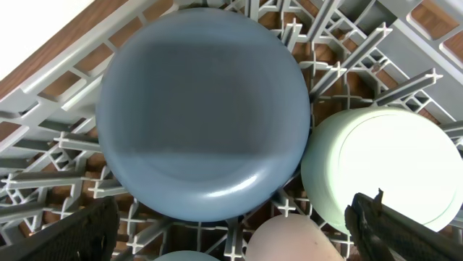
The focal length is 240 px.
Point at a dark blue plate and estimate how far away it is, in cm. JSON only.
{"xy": [203, 109], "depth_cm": 18.0}
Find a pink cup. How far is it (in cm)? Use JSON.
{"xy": [293, 239], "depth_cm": 18.0}
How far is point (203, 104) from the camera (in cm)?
18.0
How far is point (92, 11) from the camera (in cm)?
31.7
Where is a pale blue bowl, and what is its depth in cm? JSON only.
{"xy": [383, 167], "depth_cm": 17.3}
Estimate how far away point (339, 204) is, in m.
0.178
